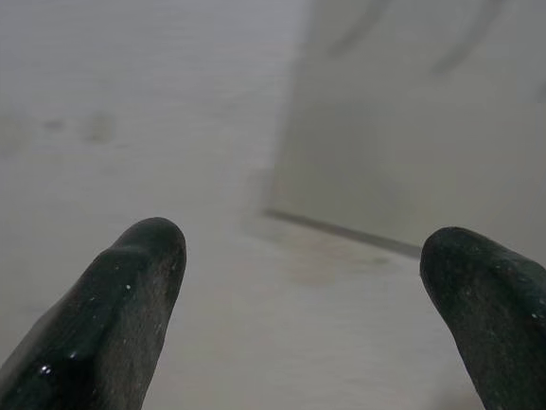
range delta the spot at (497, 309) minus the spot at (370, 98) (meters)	-0.182
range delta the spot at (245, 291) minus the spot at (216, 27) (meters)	0.056
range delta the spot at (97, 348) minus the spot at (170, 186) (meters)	-0.248
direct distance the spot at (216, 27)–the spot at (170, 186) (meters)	0.121
